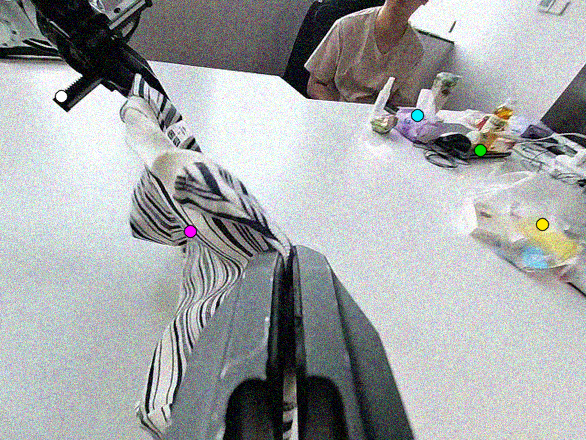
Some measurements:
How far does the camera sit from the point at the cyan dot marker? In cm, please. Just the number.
83.2
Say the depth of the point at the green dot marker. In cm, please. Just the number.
87.7
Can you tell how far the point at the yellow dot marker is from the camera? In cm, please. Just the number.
51.1
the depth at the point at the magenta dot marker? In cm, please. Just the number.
11.1
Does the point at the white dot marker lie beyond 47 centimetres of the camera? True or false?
false
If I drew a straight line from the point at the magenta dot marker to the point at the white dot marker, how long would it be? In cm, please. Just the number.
26.1
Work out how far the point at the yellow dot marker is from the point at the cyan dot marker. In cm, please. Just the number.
47.3
